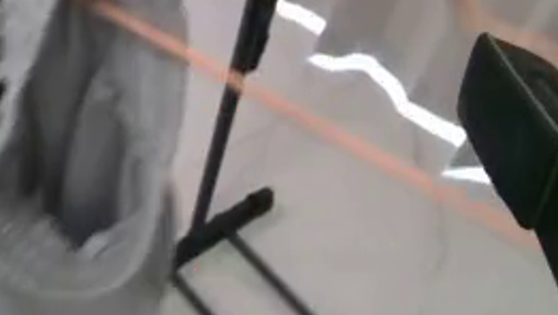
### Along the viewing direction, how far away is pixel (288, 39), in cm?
About 176.7 centimetres.

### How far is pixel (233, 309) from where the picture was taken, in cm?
About 125.7 centimetres.

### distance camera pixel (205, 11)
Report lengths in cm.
About 175.8 centimetres.

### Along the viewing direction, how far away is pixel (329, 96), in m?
About 1.670 metres.

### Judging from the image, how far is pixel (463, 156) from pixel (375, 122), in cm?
About 19.8 centimetres.

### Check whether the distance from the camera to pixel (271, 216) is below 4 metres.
Yes.

